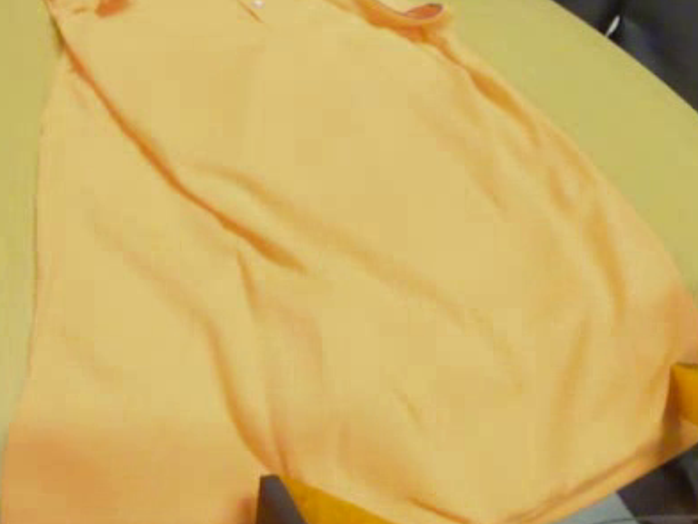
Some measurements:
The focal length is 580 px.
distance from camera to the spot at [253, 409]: 18.0 centimeters
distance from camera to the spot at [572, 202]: 33.6 centimeters
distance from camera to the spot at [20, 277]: 18.2 centimeters
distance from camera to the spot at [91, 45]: 30.0 centimeters
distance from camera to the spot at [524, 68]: 50.4 centimeters
